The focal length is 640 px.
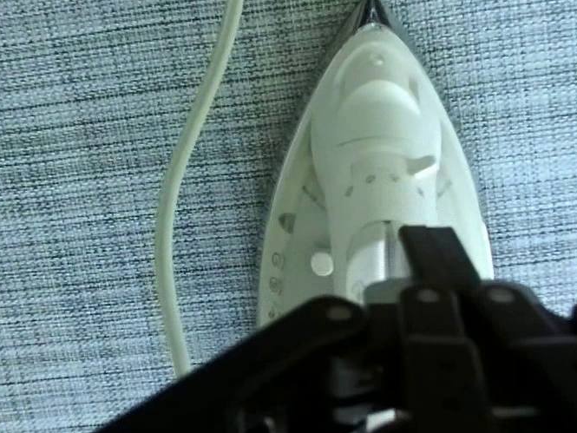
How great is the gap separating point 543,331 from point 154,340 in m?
0.256

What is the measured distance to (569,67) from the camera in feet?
0.901

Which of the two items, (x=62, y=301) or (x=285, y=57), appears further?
(x=62, y=301)

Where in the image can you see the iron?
(376,134)

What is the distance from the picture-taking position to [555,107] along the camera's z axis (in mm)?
279

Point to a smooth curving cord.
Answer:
(165,239)

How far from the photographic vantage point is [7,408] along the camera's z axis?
1.165 ft

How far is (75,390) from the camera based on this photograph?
348mm

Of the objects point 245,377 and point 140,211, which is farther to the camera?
point 140,211

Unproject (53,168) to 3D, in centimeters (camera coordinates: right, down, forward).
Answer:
(-11.6, -2.4, 32.0)

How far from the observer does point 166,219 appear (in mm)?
315

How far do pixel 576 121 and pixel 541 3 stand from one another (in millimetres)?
55

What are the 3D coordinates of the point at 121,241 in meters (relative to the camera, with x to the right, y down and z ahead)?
(-0.084, 0.012, 0.325)

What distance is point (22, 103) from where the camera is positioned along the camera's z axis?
1.029 feet

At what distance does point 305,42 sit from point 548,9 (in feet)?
0.354

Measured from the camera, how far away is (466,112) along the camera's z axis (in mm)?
285

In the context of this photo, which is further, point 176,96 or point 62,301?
point 62,301

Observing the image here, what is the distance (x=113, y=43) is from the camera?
30.1 centimetres

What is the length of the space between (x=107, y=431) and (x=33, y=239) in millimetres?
259
